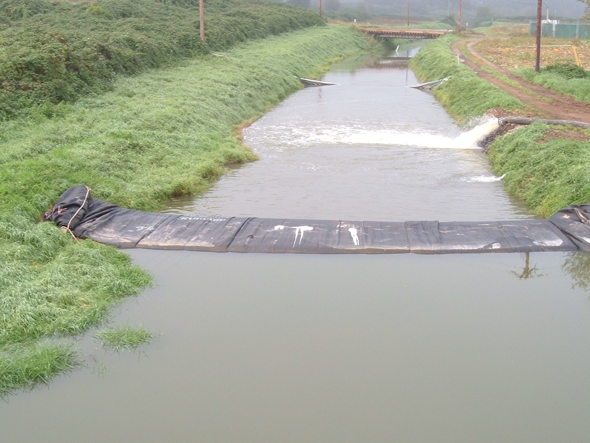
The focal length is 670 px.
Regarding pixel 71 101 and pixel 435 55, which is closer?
pixel 71 101

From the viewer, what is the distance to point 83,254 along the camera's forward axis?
9.04 meters

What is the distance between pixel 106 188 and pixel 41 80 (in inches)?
291

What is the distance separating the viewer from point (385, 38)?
64536 mm

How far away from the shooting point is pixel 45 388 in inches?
247

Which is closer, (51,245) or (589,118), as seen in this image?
(51,245)

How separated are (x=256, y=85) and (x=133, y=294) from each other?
17795mm

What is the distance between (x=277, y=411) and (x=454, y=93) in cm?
2104

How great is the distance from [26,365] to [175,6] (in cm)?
4092

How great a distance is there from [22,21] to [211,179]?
20346 millimetres

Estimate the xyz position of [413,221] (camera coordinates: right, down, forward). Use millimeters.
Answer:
(1921, -6, 10800)

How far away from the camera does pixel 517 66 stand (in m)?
31.5

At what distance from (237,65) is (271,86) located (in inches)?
71.8

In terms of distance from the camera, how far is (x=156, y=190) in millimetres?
12425

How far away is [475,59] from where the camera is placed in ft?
116

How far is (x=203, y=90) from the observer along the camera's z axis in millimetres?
21082

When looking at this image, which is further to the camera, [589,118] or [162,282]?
[589,118]

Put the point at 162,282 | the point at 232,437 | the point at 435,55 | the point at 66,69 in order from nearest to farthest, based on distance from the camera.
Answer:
1. the point at 232,437
2. the point at 162,282
3. the point at 66,69
4. the point at 435,55

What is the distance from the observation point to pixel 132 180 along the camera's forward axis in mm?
12830

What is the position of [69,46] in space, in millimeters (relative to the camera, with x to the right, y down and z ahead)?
(-6537, -5042, 19557)

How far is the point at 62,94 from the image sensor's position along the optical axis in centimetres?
1789

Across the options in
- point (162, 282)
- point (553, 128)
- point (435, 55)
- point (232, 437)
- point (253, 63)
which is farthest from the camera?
point (435, 55)

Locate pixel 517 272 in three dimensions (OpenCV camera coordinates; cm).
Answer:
(308, 71, 914)
